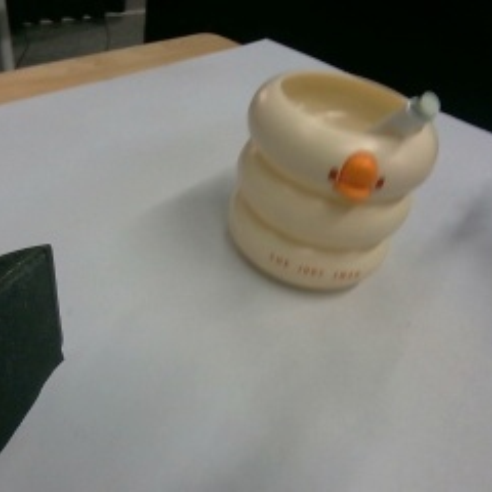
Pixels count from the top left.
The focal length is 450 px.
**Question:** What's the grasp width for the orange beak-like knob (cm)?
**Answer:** My estimate is 2.2 centimeters.

